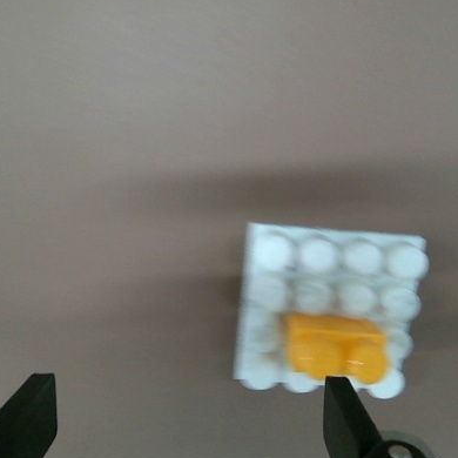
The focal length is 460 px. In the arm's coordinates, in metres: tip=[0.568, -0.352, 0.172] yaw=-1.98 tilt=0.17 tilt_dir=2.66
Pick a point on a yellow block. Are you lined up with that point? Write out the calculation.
Yellow block: at (328, 344)
Going straight down, the gripper lands at: (210, 235)
Gap right in the picture ≈ 0.080 m
Gap up in the picture ≈ -0.060 m
Picture right, in the arm's axes = (cos(yaw), sin(yaw)) = (cos(-1.98), sin(-1.98)) = (-0.398, -0.917)
Picture up, in the arm's axes = (-sin(yaw), cos(yaw)) = (0.917, -0.398)
Move = gap right × picture right + gap up × picture up = 0.080 × (-0.398, -0.917) + (-0.060) × (0.917, -0.398) = (-0.087, -0.049) m
Goal = tip + move = (0.568, -0.352) + (-0.087, -0.049) = (0.481, -0.401) m
Distance to move = √((-0.087)² + (-0.049)²) = 0.100 m
Lined up (within 0.02 m)? 0.100 ≥ 0.02, so no
